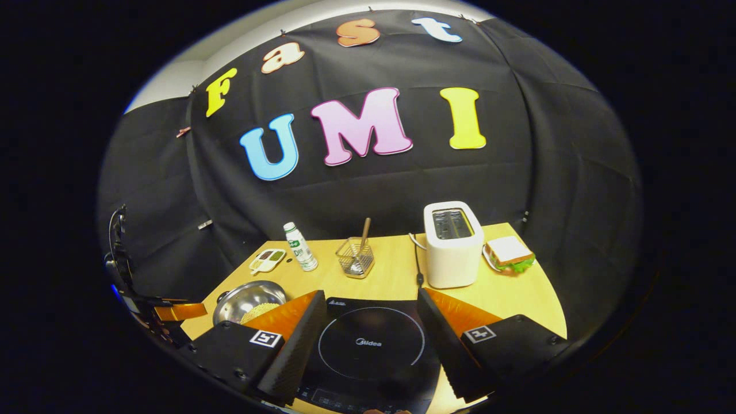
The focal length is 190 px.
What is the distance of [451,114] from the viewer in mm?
617

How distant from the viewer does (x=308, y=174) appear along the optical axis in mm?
794

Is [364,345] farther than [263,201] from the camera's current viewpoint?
No

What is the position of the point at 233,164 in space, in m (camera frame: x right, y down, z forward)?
(-0.767, -0.307, 0.793)

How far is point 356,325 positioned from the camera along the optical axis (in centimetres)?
31.2

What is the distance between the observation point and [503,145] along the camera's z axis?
0.632m

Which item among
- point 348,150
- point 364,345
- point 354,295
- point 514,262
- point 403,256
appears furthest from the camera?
point 348,150

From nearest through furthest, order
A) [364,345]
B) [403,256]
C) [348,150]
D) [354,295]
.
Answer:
[364,345] → [354,295] → [403,256] → [348,150]

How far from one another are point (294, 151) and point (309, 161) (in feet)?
0.294

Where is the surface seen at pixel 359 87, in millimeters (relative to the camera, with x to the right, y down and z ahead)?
(-42, -597, 605)

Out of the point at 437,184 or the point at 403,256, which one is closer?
the point at 403,256

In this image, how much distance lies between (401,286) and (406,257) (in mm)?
139

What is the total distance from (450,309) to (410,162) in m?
0.709

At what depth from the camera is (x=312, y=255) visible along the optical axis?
62.1cm

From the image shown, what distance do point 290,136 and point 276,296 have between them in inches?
28.90

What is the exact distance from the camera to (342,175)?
78.2 cm

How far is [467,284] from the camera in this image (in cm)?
38.2

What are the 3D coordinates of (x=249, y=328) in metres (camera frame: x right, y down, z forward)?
(-0.066, 0.072, 0.064)

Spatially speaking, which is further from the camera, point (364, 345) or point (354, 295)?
point (354, 295)

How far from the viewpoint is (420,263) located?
0.530 meters

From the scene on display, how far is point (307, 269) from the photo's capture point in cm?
61.0

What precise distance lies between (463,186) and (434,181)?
0.445ft

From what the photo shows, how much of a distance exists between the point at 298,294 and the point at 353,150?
649 millimetres
